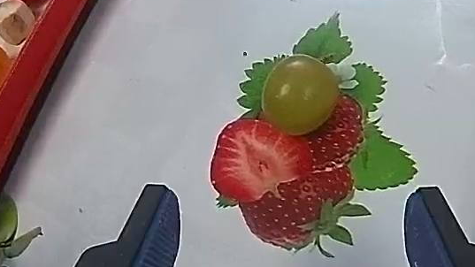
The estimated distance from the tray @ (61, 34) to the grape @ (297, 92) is 149 mm.
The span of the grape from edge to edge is 26 mm.
